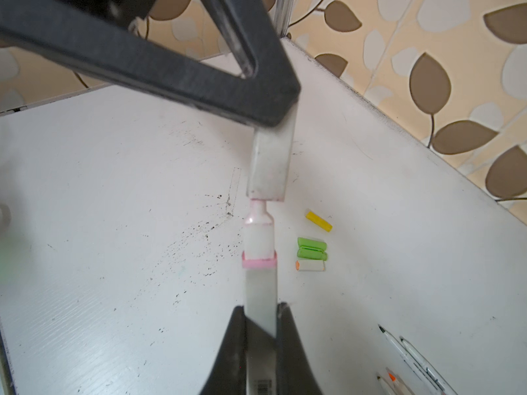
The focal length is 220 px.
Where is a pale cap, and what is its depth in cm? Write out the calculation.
Position in the image: (269, 164)
Endpoints: (252, 148), (290, 154)
Apparent size = sqrt((290 - 252)^2 + (154 - 148)^2) = 38 px
True size: about 1.3 cm
Depth = focal length * true size / apparent size = 220 * 1.3 / 38 = 7.5 cm
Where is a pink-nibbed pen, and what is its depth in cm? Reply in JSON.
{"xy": [259, 284], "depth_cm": 7.9}
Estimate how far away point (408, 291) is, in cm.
31.5
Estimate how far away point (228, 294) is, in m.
0.276
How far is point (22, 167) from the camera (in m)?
0.317
